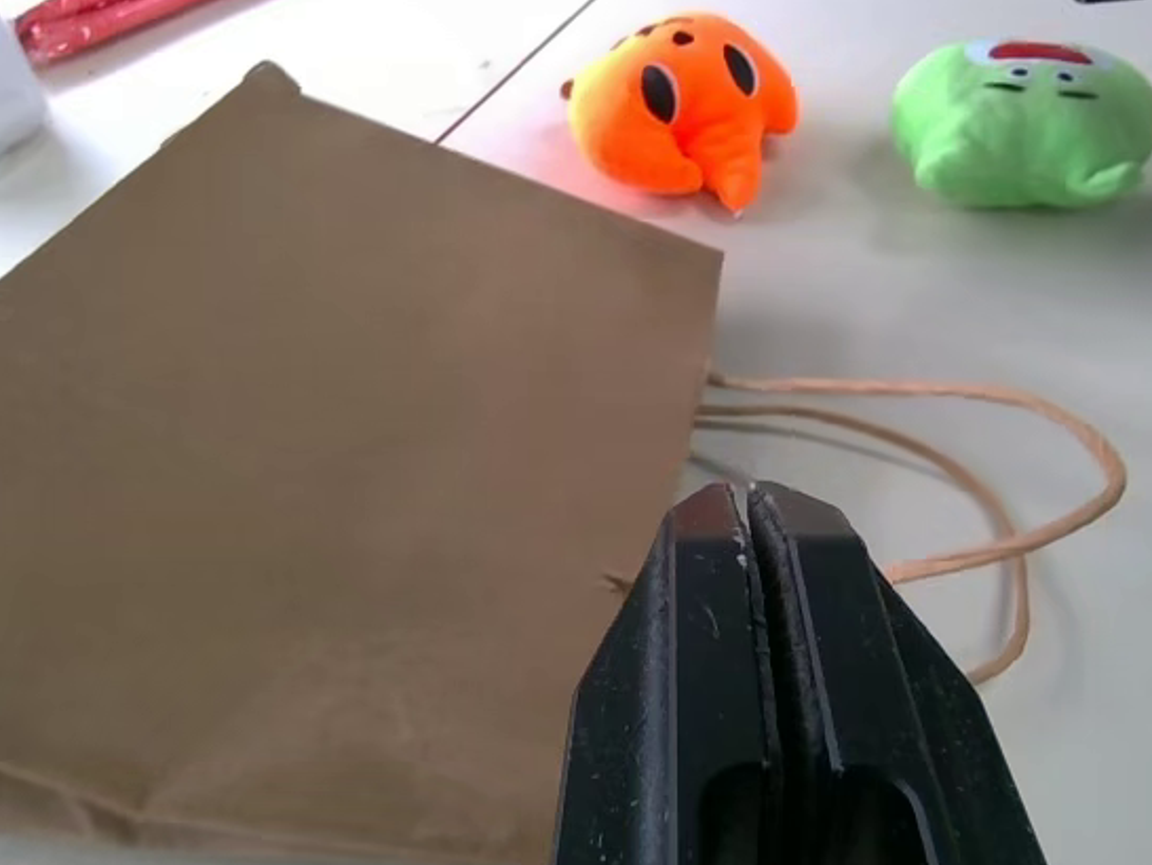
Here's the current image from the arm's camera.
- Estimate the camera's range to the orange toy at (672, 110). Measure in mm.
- 308 millimeters
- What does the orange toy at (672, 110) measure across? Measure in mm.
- 69 millimeters
